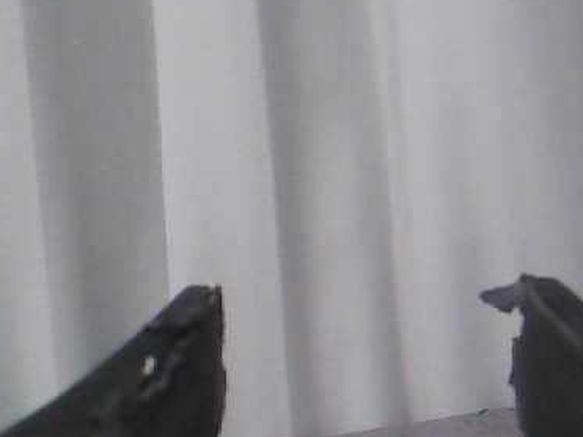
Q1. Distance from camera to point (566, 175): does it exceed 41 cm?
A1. yes

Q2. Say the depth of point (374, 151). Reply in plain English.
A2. Roughly 62.8 cm from the viewpoint.

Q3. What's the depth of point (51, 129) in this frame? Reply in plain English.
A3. 60.4 cm, roughly.

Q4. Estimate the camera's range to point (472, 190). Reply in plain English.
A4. It's about 61.2 cm away.

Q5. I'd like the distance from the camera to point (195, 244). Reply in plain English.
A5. Point (195, 244) sits about 62.1 cm away.

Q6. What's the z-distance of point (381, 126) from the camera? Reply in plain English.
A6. Looks like 62.6 cm.

